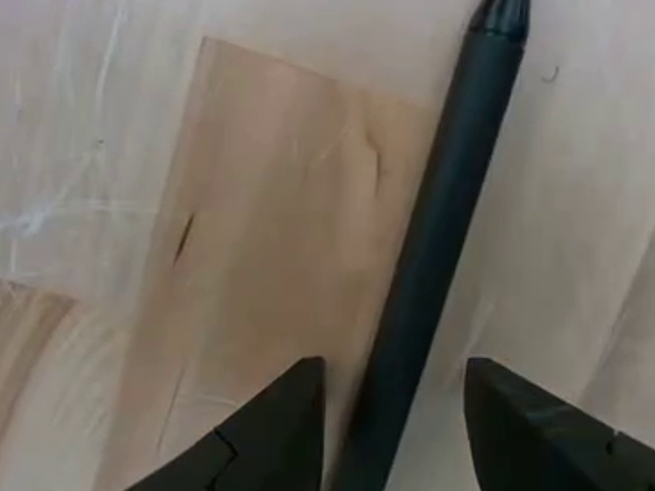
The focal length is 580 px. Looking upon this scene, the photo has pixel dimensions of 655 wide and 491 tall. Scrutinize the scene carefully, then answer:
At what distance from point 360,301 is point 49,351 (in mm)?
54

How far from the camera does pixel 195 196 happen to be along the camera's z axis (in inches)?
3.77

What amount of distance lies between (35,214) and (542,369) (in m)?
0.093

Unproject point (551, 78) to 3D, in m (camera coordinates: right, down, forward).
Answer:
(0.037, -0.028, 0.097)

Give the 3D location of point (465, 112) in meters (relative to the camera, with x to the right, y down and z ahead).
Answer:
(0.022, -0.021, 0.092)

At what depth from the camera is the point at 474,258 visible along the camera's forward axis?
0.334ft

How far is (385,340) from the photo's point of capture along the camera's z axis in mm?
100

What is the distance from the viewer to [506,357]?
0.106 metres

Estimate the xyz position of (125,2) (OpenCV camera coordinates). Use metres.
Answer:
(-0.030, -0.036, 0.089)

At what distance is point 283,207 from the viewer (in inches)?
3.83

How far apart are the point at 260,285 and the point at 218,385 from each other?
0.065 ft

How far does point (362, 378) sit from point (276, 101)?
50mm

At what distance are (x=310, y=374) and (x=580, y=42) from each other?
0.070 m

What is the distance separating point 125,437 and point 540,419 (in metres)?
0.071

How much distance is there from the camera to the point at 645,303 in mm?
106

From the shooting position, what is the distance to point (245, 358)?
0.102 metres

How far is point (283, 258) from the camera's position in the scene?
99mm

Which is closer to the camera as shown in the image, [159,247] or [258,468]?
[258,468]

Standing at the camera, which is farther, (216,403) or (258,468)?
(216,403)

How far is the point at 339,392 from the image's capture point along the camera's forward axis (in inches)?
4.12
